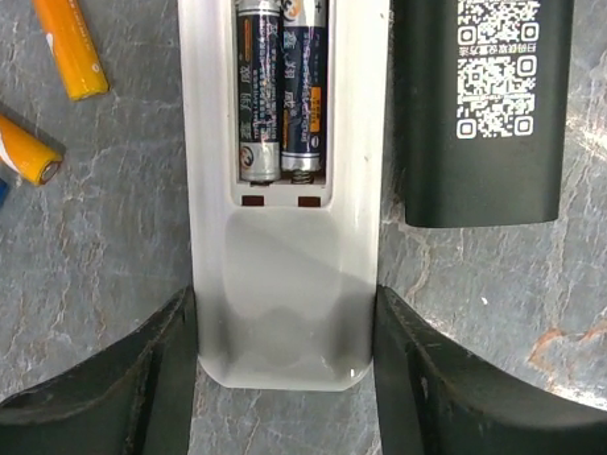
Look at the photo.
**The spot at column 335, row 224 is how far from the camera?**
It's 125 millimetres away.

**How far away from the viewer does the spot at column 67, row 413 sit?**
That's 63 millimetres.

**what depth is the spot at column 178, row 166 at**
143 millimetres.

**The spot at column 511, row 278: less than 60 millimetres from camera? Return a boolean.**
False

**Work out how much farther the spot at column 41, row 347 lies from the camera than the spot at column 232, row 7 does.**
The spot at column 41, row 347 is 43 millimetres farther back.

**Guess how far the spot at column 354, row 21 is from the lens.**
I'd estimate 114 millimetres.

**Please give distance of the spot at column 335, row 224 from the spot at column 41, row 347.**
Just about 102 millimetres.

